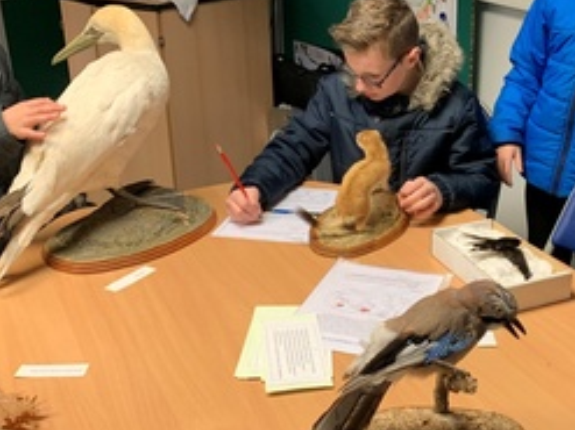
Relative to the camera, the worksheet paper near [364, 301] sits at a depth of 6.2ft.
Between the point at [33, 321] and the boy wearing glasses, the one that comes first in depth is the point at [33, 321].
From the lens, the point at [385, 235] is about 6.9ft away.
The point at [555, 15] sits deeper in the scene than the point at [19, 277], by 1.4ft.
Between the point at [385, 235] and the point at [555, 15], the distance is 2.2ft.
